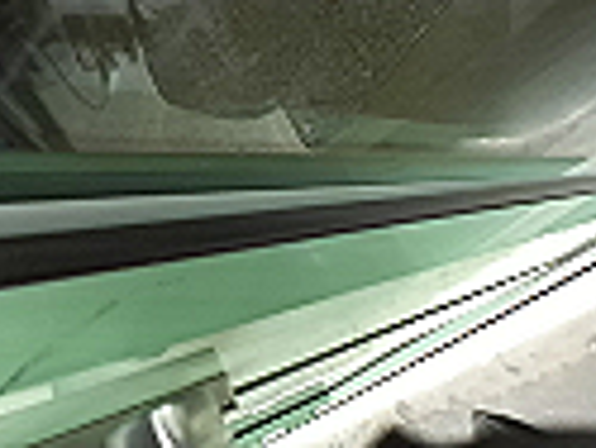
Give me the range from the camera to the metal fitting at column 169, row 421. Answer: 18.5 cm
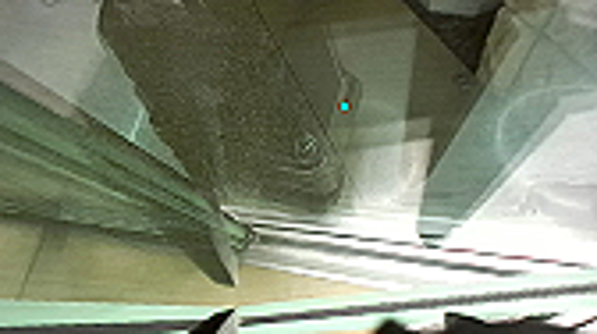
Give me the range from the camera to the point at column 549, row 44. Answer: 17.1 cm
